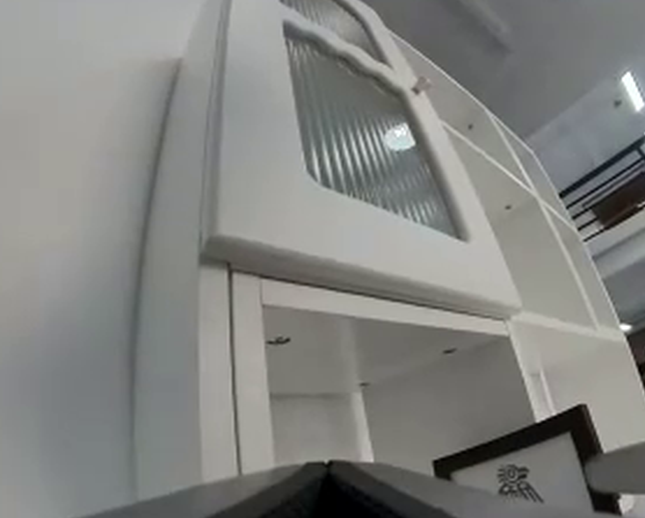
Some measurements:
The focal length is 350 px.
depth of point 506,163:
0.762 meters
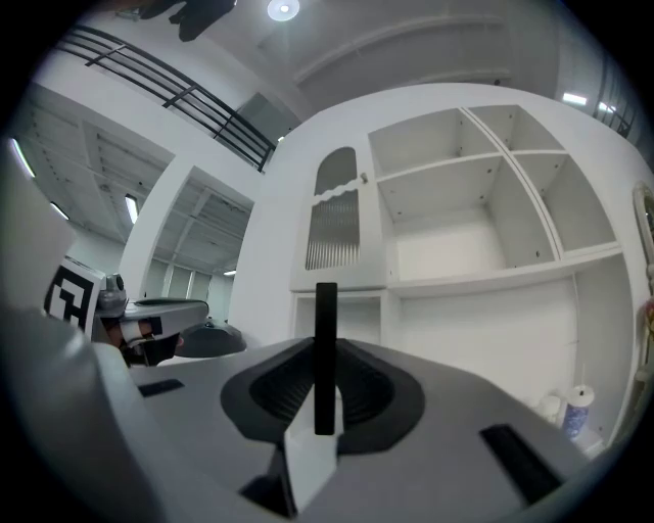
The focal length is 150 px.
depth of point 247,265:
1.206 meters
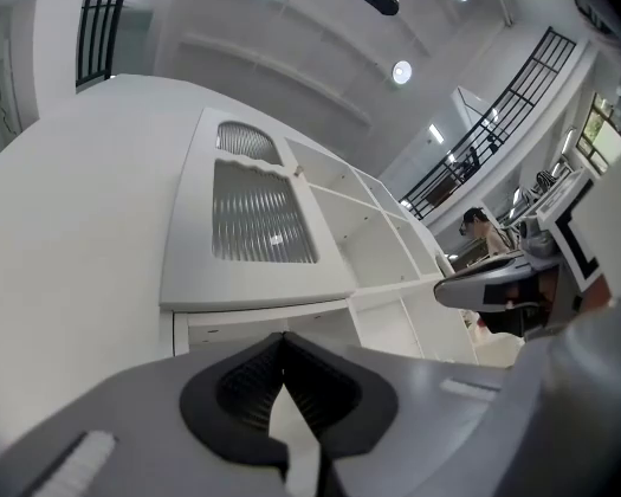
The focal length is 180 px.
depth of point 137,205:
0.386 meters
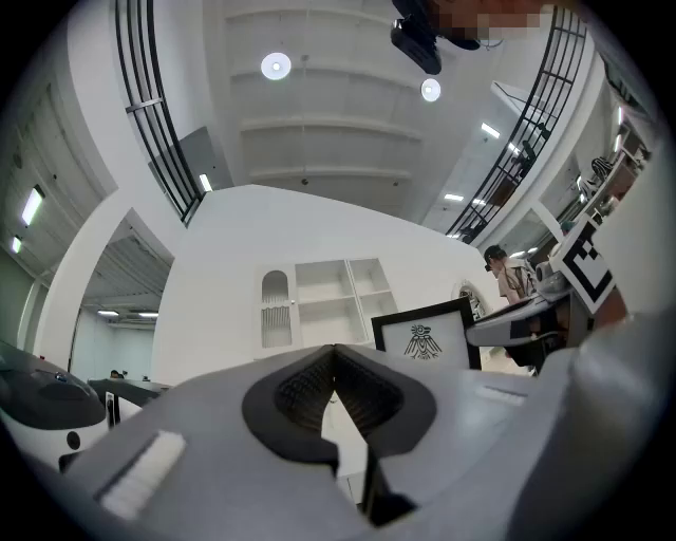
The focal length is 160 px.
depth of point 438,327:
0.183 meters
